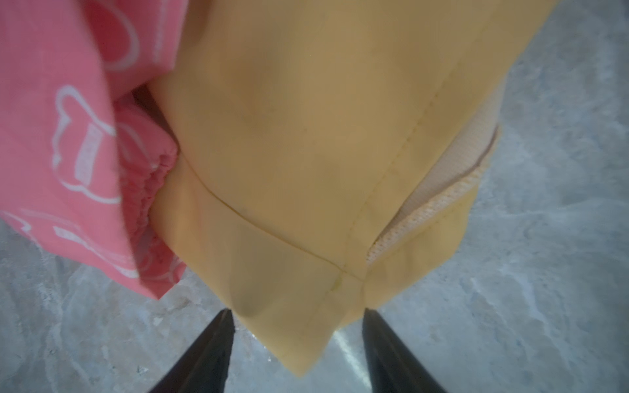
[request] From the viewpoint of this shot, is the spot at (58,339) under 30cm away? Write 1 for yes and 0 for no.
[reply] 1
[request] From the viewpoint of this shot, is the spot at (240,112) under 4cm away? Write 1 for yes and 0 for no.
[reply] 0
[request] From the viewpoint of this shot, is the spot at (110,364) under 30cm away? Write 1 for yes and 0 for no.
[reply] 1
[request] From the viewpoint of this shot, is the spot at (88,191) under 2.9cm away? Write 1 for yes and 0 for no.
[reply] 0
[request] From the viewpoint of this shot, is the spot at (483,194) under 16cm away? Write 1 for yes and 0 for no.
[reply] 1
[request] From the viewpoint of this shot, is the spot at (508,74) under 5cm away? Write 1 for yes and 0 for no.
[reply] 0
